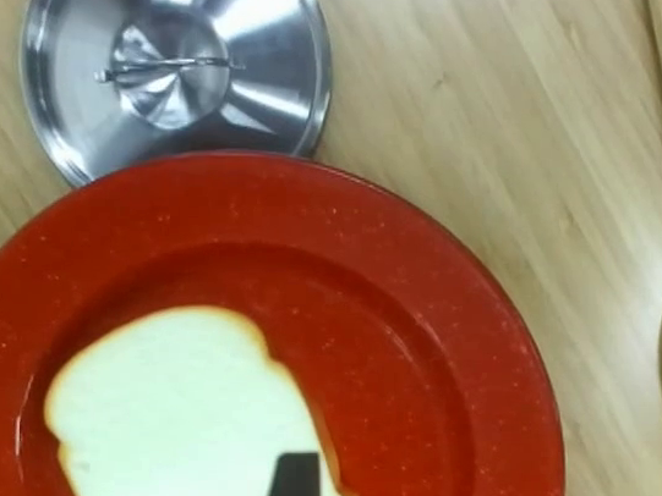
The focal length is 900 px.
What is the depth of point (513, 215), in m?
0.358
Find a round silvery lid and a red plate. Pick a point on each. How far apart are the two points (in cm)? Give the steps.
Round silvery lid: pixel (178, 65), depth ≈ 34.7 cm
Red plate: pixel (249, 233), depth ≈ 35.4 cm
Difference across the image ≈ 6.9 cm
Depth difference = 35.4 − 34.7 = 0.7 cm
Straight-line distance = √(difference across the image² + depth difference²) = √(6.9² + 0.7²) = 6.9 cm
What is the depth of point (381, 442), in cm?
38.0
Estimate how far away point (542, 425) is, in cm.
35.4
